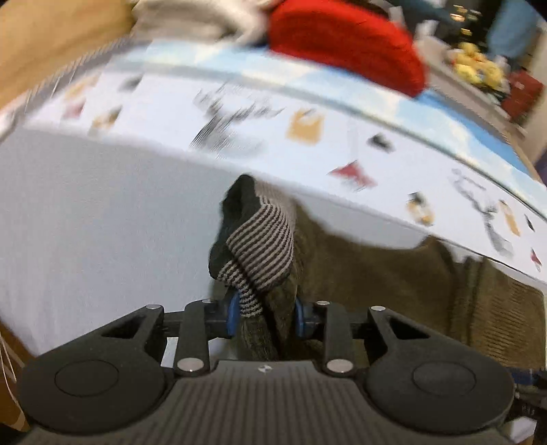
Q1. Which of the two, the pants at [393, 274] or the spot at pixel [355, 50], is further from the camera?
Options: the pants at [393, 274] | the spot at pixel [355, 50]
A1. the spot at pixel [355, 50]

Q2. What's the distance between the spot at pixel [382, 54] and the pants at [393, 274]?
Options: 146.1cm | 73.7cm
A2. 73.7cm

Q3. farther from camera: the spot at pixel [115, 261] or the spot at pixel [382, 54]?
Options: the spot at pixel [382, 54] | the spot at pixel [115, 261]
A3. the spot at pixel [382, 54]

Q4. Estimate the real-world distance between the spot at pixel [355, 50] and the spot at pixel [115, 261].
Options: 84.6cm | 261.8cm | 148.8cm | 48.1cm
A4. 84.6cm

Q5. Which one's further back, the spot at pixel [279, 145] or the spot at pixel [347, 111]?
Options: the spot at pixel [347, 111] | the spot at pixel [279, 145]
A5. the spot at pixel [347, 111]

Q6. depth from camera for the spot at pixel [103, 310]
Options: 42.8cm | 10.8cm | 21.5cm | 85.2cm
A6. 21.5cm

Q7. Tell me the distance from the viewpoint to the spot at pixel [165, 172].
Options: 34.0cm | 21.5cm
A7. 34.0cm

